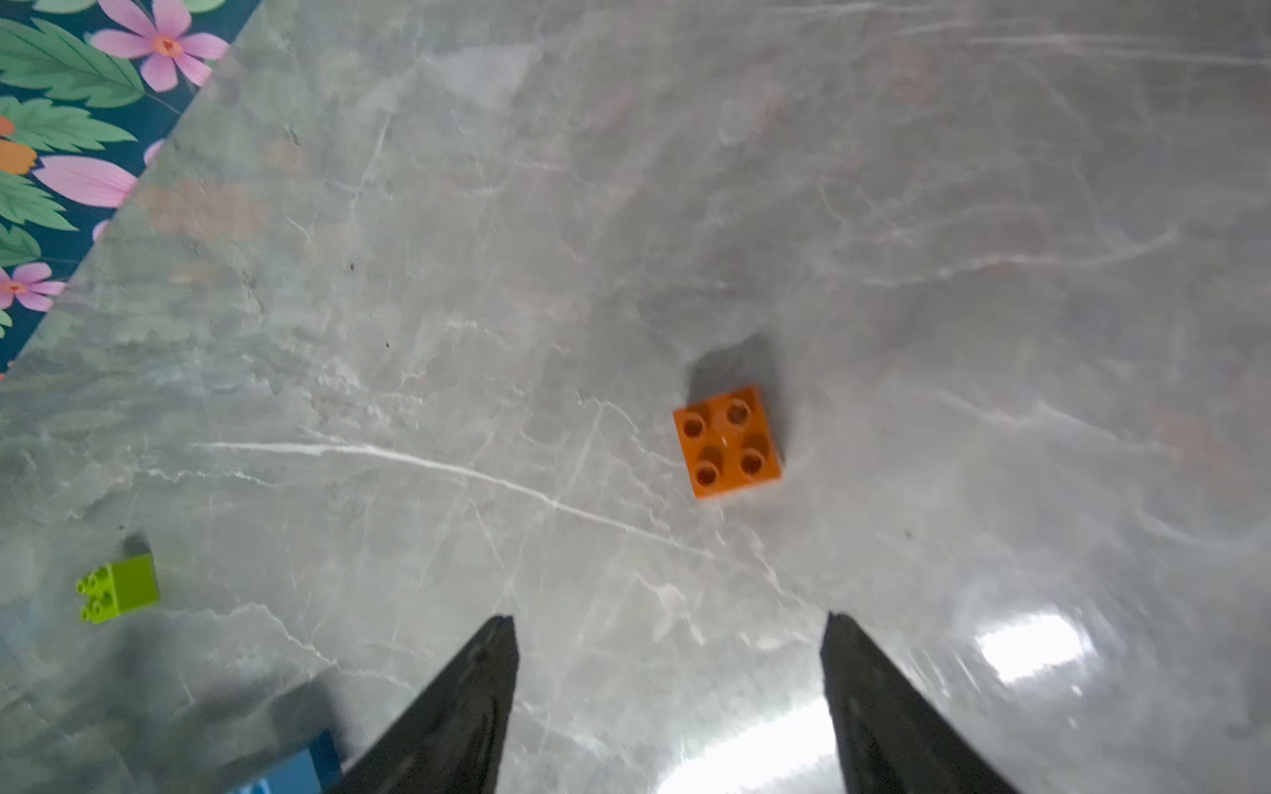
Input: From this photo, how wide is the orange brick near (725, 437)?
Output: about 3.1 centimetres
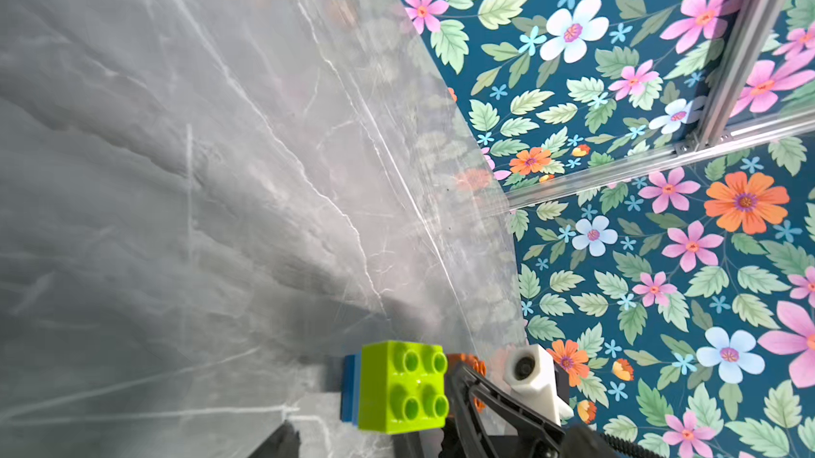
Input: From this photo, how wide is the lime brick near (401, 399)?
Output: about 3.4 centimetres
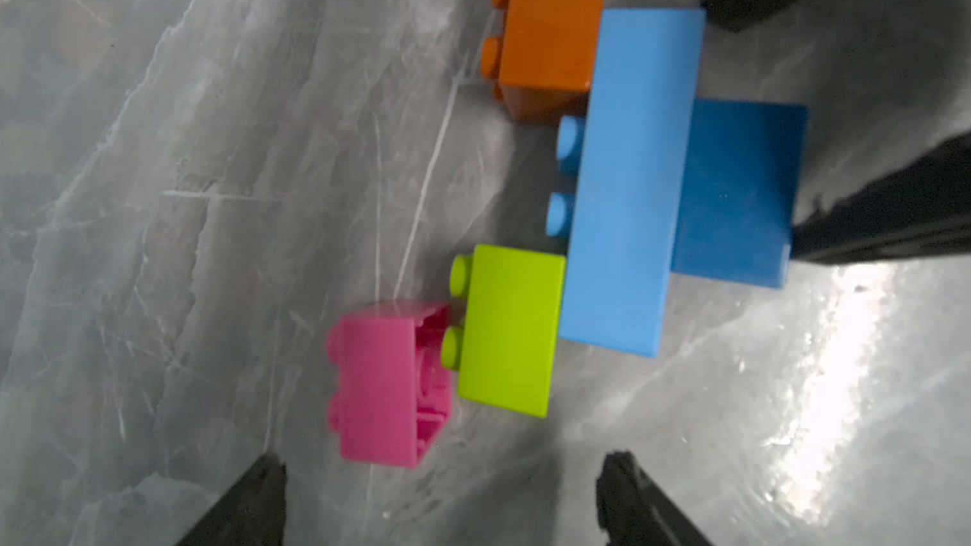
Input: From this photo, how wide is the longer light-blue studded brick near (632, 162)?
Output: about 1.9 centimetres
